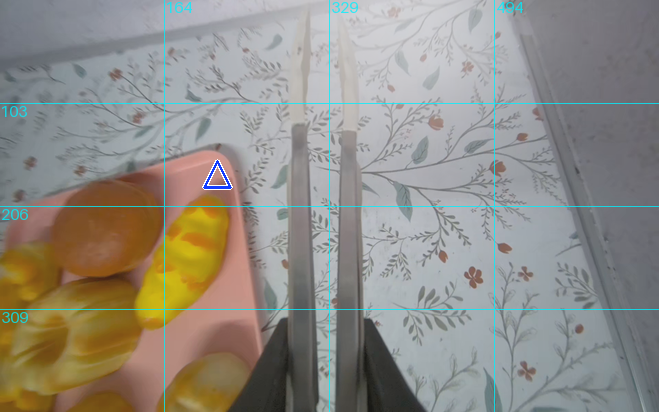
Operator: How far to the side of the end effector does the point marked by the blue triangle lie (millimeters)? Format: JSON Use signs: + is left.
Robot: {"left_mm": 120}
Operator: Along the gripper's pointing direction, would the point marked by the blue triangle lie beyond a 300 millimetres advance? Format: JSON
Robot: {"estimate": false}
